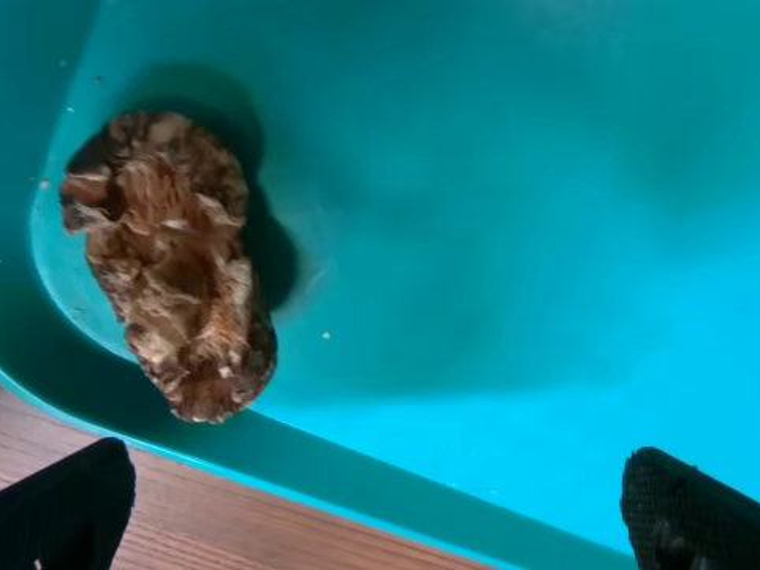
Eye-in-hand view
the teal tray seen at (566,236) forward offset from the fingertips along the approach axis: 2.1 in.
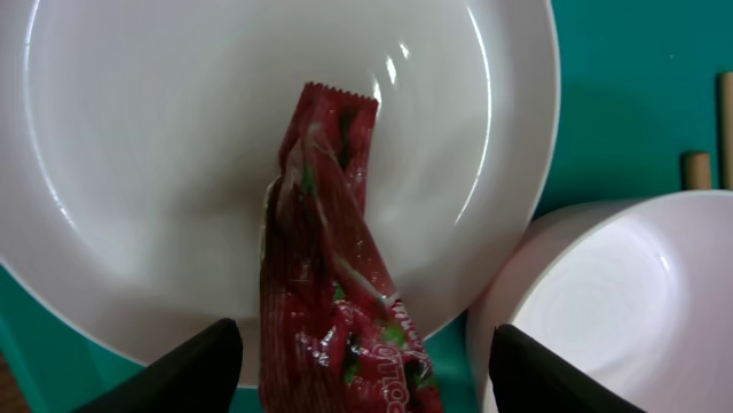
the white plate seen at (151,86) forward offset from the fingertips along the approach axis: 2.4 in.
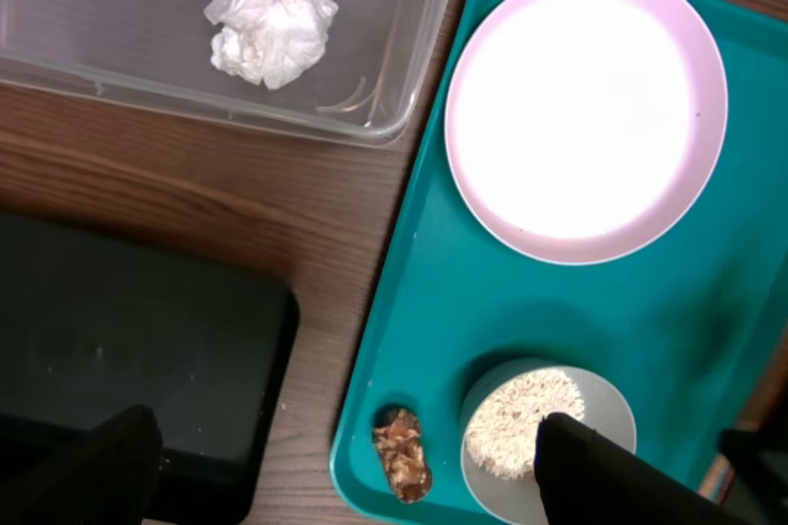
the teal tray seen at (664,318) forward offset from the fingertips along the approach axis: 9.1 in.
